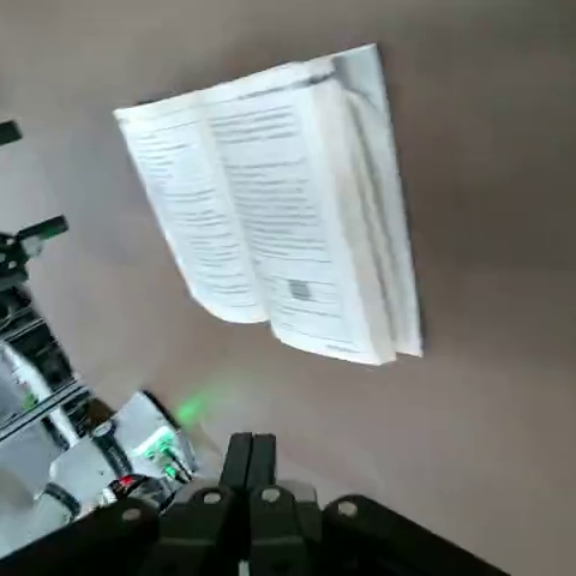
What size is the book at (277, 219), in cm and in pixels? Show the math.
Physical span: about 24.0 cm
Edges: (245, 77), (307, 350)
Span in pixels = sqrt((307 - 245)^2 + (350 - 77)^2) = 280 px
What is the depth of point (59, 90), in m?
0.62
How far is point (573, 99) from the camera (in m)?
0.23
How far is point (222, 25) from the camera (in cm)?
36.7
